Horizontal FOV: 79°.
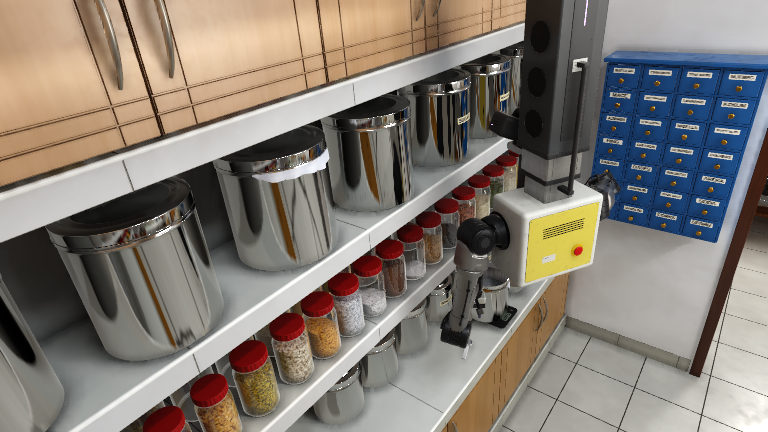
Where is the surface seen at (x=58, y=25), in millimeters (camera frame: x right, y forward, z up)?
(-483, 694, 283)

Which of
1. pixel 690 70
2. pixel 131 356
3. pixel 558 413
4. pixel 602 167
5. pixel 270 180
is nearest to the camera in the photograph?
pixel 131 356

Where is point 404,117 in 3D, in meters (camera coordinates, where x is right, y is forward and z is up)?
(0.063, 1.430, 0.302)

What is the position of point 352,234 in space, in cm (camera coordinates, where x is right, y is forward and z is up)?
(-9.4, 139.8, -5.5)

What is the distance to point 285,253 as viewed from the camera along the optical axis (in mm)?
1225

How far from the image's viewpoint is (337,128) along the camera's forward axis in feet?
4.613

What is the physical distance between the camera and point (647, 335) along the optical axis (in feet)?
9.427

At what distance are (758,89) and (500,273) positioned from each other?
4.270 ft

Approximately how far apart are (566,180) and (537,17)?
0.478m

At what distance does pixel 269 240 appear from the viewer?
1204 mm

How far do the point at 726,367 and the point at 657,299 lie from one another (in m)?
0.634

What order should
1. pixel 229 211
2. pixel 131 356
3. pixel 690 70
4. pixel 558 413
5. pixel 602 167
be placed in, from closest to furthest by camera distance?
pixel 131 356 → pixel 229 211 → pixel 690 70 → pixel 602 167 → pixel 558 413

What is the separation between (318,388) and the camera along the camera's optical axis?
140.5 cm

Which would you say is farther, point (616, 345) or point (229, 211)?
point (616, 345)

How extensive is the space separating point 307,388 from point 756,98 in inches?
82.31

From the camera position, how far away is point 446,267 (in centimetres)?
189.2

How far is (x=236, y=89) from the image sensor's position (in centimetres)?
95.4

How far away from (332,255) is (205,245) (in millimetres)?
367

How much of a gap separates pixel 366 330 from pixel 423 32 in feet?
3.177

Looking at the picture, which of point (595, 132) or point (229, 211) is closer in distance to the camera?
point (229, 211)

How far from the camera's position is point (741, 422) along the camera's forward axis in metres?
2.494

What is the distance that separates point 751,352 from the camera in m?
2.906

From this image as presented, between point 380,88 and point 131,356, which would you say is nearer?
point 131,356
